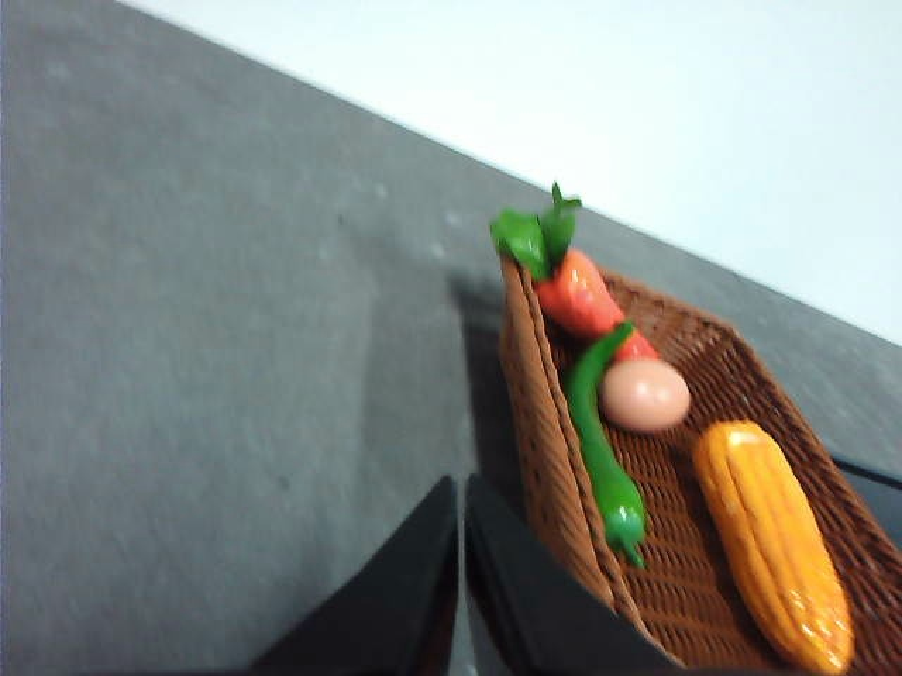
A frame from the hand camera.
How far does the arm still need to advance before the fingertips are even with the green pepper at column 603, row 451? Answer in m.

0.157 meters

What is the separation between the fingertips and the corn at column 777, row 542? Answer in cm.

23.4 centimeters

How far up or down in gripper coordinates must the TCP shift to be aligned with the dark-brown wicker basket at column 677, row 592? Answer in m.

down 0.144 meters

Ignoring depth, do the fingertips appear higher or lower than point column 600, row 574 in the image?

higher

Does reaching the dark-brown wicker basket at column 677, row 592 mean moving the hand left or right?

right

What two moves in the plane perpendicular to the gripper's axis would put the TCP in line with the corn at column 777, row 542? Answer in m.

right 0.144 meters, down 0.121 meters

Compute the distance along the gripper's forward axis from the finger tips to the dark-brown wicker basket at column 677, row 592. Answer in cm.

13.3 centimeters

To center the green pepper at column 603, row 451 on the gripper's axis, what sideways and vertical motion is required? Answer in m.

right 0.066 meters, down 0.083 meters

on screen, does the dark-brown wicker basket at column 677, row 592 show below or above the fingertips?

below

